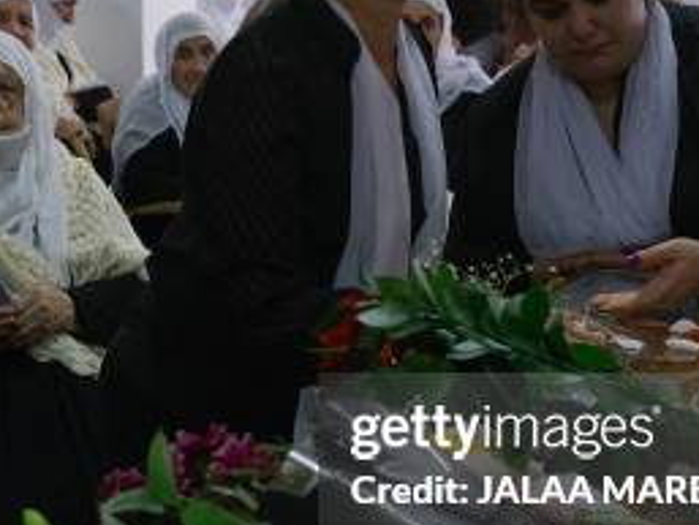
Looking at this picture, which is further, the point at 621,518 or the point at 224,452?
the point at 621,518

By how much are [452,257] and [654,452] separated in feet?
3.72

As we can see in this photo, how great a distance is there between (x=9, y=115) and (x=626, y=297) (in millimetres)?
2123

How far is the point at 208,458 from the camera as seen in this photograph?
202 cm

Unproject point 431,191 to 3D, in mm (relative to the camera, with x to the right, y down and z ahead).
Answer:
(110, -96, 3128)

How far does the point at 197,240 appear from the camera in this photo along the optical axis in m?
2.89

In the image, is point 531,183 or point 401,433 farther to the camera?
point 531,183

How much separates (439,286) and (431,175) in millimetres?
733

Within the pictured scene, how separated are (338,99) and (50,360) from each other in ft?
6.14

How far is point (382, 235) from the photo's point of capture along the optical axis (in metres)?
2.98

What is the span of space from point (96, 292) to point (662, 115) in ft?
5.55

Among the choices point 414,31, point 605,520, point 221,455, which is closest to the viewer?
point 221,455

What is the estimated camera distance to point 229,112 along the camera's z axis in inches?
113

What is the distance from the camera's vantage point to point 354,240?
297cm

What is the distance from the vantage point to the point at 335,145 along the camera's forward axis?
2.92 m

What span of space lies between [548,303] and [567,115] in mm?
1199

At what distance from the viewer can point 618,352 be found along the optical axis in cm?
282

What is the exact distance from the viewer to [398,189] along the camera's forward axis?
9.81 feet

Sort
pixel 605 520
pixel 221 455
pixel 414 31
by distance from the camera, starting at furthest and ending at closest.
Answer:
pixel 414 31
pixel 605 520
pixel 221 455

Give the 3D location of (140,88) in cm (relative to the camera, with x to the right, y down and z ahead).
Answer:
(-69, -57, 755)

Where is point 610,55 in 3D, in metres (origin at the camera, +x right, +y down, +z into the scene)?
(0.39, -0.31, 3.46)

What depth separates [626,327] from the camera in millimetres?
3174

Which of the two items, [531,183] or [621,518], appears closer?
[621,518]
